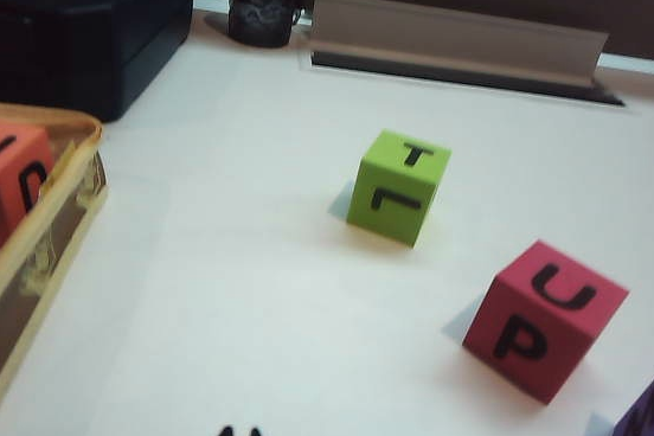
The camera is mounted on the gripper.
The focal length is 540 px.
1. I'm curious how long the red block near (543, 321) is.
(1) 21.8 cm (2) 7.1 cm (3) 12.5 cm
2
